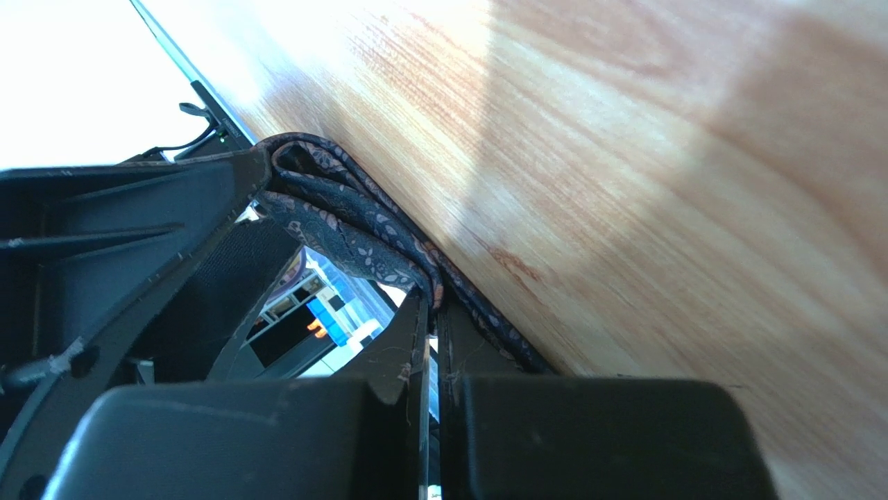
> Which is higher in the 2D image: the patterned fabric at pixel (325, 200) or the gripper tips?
The patterned fabric at pixel (325, 200)
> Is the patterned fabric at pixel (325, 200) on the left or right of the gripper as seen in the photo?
Left
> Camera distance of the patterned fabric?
6.2 in
